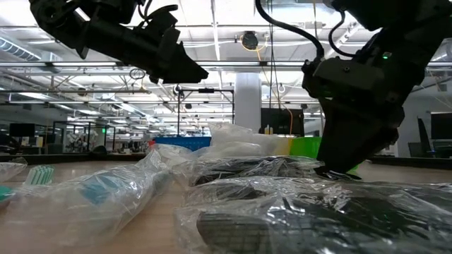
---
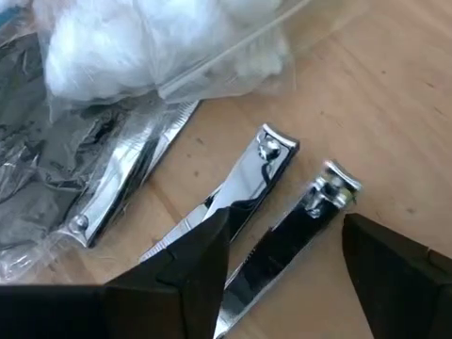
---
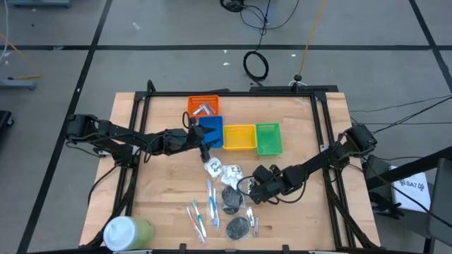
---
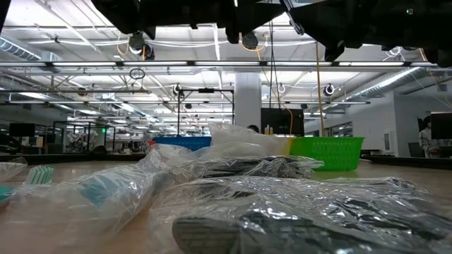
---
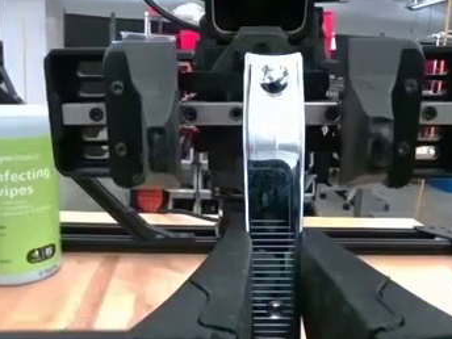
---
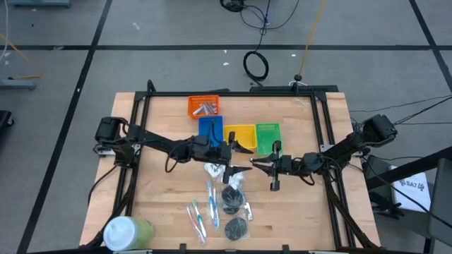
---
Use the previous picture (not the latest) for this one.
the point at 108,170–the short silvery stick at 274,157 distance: 11 centimeters
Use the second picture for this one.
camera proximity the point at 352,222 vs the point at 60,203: the point at 352,222
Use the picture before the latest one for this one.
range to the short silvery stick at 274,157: 10 centimeters
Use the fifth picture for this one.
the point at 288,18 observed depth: 20 centimeters
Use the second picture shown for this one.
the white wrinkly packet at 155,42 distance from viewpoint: 10 centimeters
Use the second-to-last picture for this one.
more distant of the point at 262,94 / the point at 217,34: the point at 217,34
